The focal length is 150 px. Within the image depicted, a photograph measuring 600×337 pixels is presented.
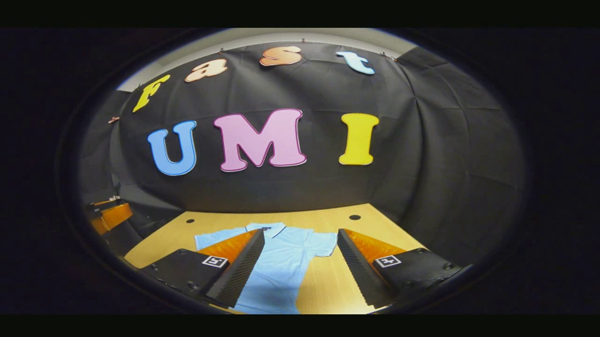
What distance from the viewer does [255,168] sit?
2.141ft

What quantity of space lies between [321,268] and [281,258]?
14.5 cm

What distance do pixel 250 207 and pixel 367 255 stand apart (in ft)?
2.312

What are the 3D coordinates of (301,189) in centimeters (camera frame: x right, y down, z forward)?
(0.2, 9.6, 70.9)

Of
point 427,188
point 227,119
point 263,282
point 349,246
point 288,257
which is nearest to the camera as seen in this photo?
point 349,246

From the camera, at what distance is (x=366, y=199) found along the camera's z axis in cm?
78.2

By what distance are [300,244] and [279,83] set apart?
0.771 m

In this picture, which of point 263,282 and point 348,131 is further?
point 348,131

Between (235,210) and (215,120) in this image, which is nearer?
(215,120)

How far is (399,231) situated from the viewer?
1.665ft

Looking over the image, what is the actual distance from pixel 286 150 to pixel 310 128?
146 mm

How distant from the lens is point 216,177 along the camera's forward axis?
0.645 metres

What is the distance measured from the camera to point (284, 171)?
2.200 ft

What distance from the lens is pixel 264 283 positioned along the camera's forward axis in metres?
0.315

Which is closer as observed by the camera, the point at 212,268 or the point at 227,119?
the point at 212,268

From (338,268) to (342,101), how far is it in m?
0.757

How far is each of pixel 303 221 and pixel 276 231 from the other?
15.4 cm

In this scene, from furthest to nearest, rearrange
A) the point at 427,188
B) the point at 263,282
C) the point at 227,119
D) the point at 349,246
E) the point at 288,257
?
1. the point at 427,188
2. the point at 227,119
3. the point at 288,257
4. the point at 263,282
5. the point at 349,246

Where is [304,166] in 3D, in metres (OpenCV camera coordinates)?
(0.016, -0.027, 0.675)

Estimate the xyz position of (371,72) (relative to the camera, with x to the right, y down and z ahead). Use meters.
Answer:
(0.379, -0.607, 0.565)

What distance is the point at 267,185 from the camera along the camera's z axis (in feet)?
2.242

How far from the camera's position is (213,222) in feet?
2.200

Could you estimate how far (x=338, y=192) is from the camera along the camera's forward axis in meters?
0.739
